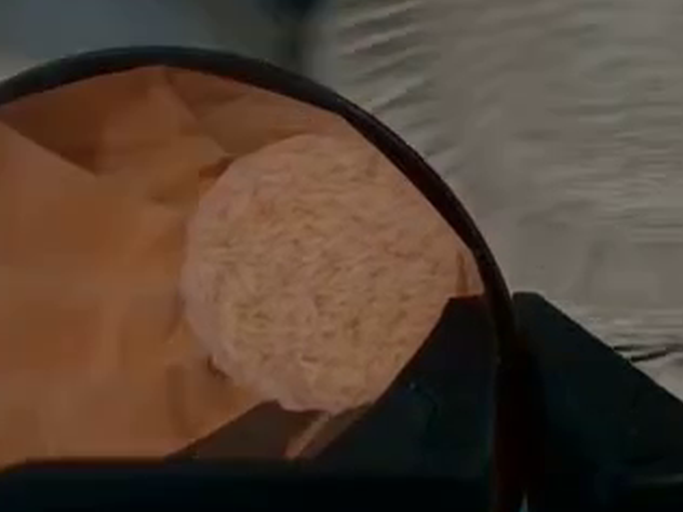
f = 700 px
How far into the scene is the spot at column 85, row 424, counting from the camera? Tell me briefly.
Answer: About 13.2 cm from the camera.
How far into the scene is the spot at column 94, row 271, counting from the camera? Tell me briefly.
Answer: About 13.5 cm from the camera.
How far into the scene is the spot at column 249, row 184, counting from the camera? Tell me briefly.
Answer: About 13.2 cm from the camera.
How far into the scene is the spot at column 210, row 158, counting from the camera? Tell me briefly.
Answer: About 13.3 cm from the camera.
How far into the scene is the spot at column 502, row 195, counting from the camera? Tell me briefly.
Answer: About 35.6 cm from the camera.
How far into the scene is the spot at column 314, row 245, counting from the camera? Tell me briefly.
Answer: About 12.5 cm from the camera.
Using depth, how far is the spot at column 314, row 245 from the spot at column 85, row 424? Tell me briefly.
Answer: Roughly 5.1 cm in a straight line.
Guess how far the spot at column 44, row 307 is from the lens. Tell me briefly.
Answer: Depth: 13.3 cm.
